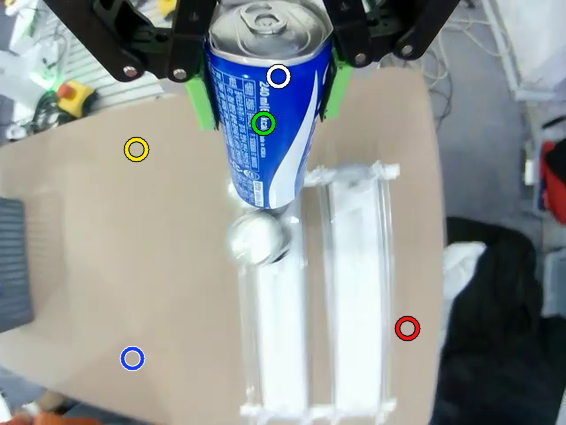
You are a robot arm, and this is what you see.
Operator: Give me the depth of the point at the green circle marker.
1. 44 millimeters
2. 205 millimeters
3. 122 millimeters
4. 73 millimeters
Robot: 3. 122 millimeters
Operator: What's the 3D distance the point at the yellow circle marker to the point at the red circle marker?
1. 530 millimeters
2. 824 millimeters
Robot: 1. 530 millimeters
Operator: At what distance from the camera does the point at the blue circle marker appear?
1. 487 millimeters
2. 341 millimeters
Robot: 1. 487 millimeters
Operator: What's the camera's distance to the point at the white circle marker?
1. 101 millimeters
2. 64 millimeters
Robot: 1. 101 millimeters
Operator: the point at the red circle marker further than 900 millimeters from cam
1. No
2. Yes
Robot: 1. No
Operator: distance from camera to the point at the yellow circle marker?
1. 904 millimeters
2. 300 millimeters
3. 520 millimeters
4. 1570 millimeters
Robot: 3. 520 millimeters
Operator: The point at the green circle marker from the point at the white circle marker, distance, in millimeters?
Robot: 25 millimeters
